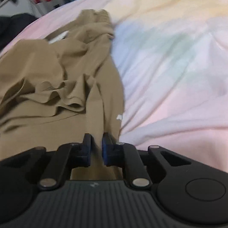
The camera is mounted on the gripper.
For the spot at pixel column 179, row 42 and the spot at pixel column 3, row 6, which is farther from the camera?
(A) the spot at pixel column 179, row 42 (B) the spot at pixel column 3, row 6
(B) the spot at pixel column 3, row 6
For this image, determine the depth of the spot at pixel column 10, row 18.
(A) 44 cm (B) 112 cm (C) 27 cm (D) 70 cm
(A) 44 cm
What distance is the spot at pixel column 33, row 143 from the camera at?
(A) 16 cm (B) 29 cm
(A) 16 cm
Range to the spot at pixel column 18, row 84?
(A) 11 cm (B) 18 cm
(B) 18 cm
Can you measure the spot at pixel column 142, row 26 to the spot at pixel column 18, row 84?
(A) 25 cm (B) 49 cm
(A) 25 cm
Give me the depth of the spot at pixel column 142, row 26.
(A) 14 cm (B) 27 cm
(B) 27 cm
